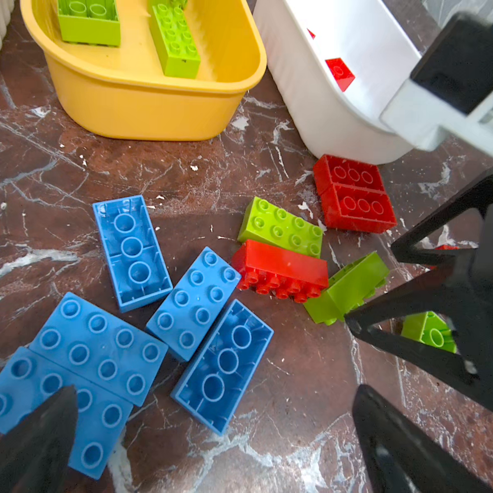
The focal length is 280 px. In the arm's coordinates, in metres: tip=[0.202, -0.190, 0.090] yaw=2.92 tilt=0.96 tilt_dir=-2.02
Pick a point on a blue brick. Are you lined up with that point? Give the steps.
Blue brick: pixel (187, 314)
Going straight down, the gripper lands at: (173, 400)
Offset right in the picture ≈ 0.005 m
Offset up in the picture ≈ 0.044 m
Picture right, in the arm's axes = (cos(yaw), sin(yaw)) = (cos(2.92), sin(2.92)) = (-0.976, 0.220)
Picture up, in the arm's axes = (-sin(yaw), cos(yaw)) = (-0.220, -0.976)
Move = offset right · picture right + offset up · picture up = 0.005 · (-0.976, 0.220) + 0.044 · (-0.220, -0.976) = (-0.015, -0.042) m
Goal = tip + move = (0.202, -0.190) + (-0.015, -0.042) = (0.187, -0.232) m
Length of the move = √((-0.015)² + (-0.042)²) = 0.045 m
Lined up (within 0.02 m)? 0.045 ≥ 0.02, so no
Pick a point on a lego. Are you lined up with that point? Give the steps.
Lego: pixel (208, 391)
Going straight down, the gripper lands at: (173, 400)
Offset right in the picture ≈ 0.020 m
Offset up in the picture ≈ 0.004 m
Picture right, in the arm's axes = (cos(yaw), sin(yaw)) = (cos(2.92), sin(2.92)) = (-0.976, 0.220)
Picture up, in the arm's axes = (-sin(yaw), cos(yaw)) = (-0.220, -0.976)
Move = offset right · picture right + offset up · picture up = 0.020 · (-0.976, 0.220) + 0.004 · (-0.220, -0.976) = (-0.020, 0.000) m
Goal = tip + move = (0.202, -0.190) + (-0.020, 0.000) = (0.182, -0.190) m
Length of the move = √((-0.020)² + 0.000²) = 0.02000 m
Lined up (within 0.02 m)? 0.02000 ≥ 0.02, so no
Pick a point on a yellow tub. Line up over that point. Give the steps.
Yellow tub: pixel (118, 95)
Going straight down, the gripper lands at: (173, 400)
Offset right in the picture ≈ -0.052 m
Offset up in the picture ≈ 0.164 m
Picture right, in the arm's axes = (cos(yaw), sin(yaw)) = (cos(2.92), sin(2.92)) = (-0.976, 0.220)
Picture up, in the arm's axes = (-sin(yaw), cos(yaw)) = (-0.220, -0.976)
Move = offset right · picture right + offset up · picture up = -0.052 · (-0.976, 0.220) + 0.164 · (-0.220, -0.976) = (0.015, -0.172) m
Goal = tip + move = (0.202, -0.190) + (0.015, -0.172) = (0.217, -0.362) m
Length of the move = √(0.015² + (-0.172)²) = 0.173 m
Lined up to begin with (within 0.02 m)? 0.173 ≥ 0.02, so no
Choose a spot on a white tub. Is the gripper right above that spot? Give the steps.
White tub: pixel (359, 35)
Going straight down, the gripper lands at: (173, 400)
Offset right in the picture ≈ 0.214 m
Offset up in the picture ≈ 0.392 m
Picture right, in the arm's axes = (cos(yaw), sin(yaw)) = (cos(2.92), sin(2.92)) = (-0.976, 0.220)
Picture up, in the arm's axes = (-sin(yaw), cos(yaw)) = (-0.220, -0.976)
Move = offset right · picture right + offset up · picture up = 0.214 · (-0.976, 0.220) + 0.392 · (-0.220, -0.976) = (-0.295, -0.336) m
Goal = tip + move = (0.202, -0.190) + (-0.295, -0.336) = (-0.093, -0.526) m
Length of the move = √((-0.295)² + (-0.336)²) = 0.447 m
Lined up (within 0.02 m)? 0.447 ≥ 0.02, so no
